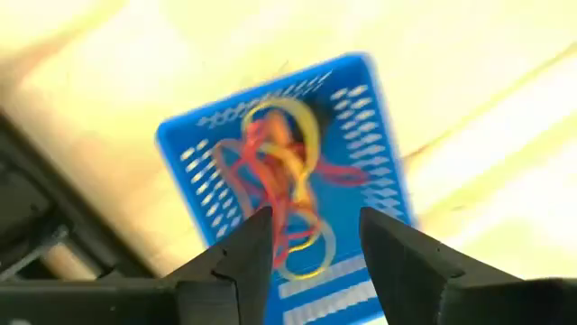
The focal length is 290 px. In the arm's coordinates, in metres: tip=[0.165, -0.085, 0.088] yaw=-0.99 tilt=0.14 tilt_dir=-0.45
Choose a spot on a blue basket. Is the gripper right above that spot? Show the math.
Blue basket: pixel (331, 299)
Where the gripper would land: (293, 162)
Offset right in the image ≈ 0.025 m
Offset up in the image ≈ -0.094 m
Image right, in the arm's axes = (cos(yaw), sin(yaw)) = (cos(-0.99), sin(-0.99)) = (0.549, -0.836)
Image up, in the arm's axes = (-sin(yaw), cos(yaw)) = (0.836, 0.549)
Move = offset right × image right + offset up × image up = 0.025 × (0.549, -0.836) + (-0.094) × (0.836, 0.549) = (-0.065, -0.073) m
Target = tip + move = (0.165, -0.085) + (-0.065, -0.073) = (0.100, -0.158) m
Distance to move = √((-0.065)² + (-0.073)²) = 0.098 m
Lined up (within 0.02 m)? 0.098 ≥ 0.02, so no
